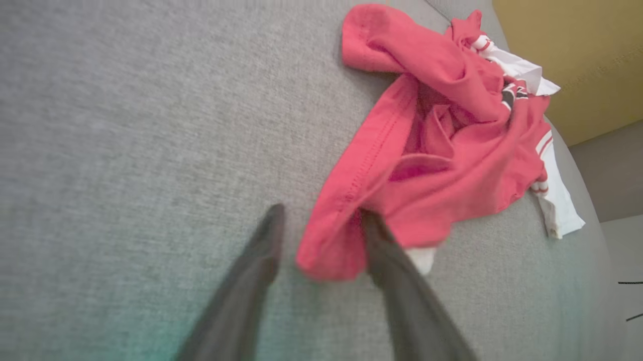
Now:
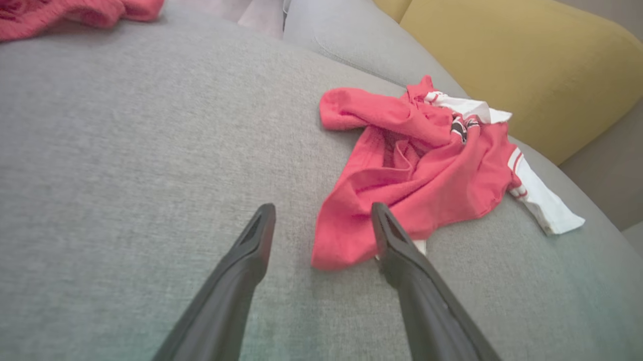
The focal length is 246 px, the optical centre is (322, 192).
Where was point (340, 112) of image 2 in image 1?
[370, 44]
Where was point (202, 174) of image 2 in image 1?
[152, 114]
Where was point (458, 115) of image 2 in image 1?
[511, 81]
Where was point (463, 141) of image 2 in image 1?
[508, 118]
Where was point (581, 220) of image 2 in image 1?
[582, 223]
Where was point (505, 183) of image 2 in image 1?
[534, 177]
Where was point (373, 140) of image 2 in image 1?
[404, 96]
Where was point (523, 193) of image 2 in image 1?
[544, 189]
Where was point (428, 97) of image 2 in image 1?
[477, 43]
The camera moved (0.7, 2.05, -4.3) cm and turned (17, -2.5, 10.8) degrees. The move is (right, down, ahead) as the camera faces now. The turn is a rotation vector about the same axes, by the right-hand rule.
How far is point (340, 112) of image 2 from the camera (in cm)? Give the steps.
In image 1: (370, 44)
Lens distortion: small
Corrected for the turn = (370, 44) rotated by (-17, 2.5, -10.8) degrees = (356, 123)
Disparity in x = 356 - 340 = 16 px
Pixels from centre = 356 - 322 = 34 px
Depth = (focal length · move right - pixels from centre · move ahead) / disparity = (246 · 0.7 - 34 · (-4.3)) / 16 = (172.2 - (-146.2)) / 16 = 318.4 / 16 = 19.9 cm
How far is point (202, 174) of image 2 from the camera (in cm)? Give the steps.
In image 1: (152, 114)
Lens distortion: small
Corrected for the turn = (152, 114) rotated by (-17, 2.5, -10.8) degrees = (168, 220)
Disparity in y = 220 - 174 = 46 px
Pixels from centre = 220 - 192 = 28 px
Depth = (focal length · move down - pixels from centre · move ahead) / disparity = (246 · 2.05 - 28 · (-4.3)) / 46 = (504.3 - (-120.4)) / 46 = 624.7 / 46 = 13.6 cm
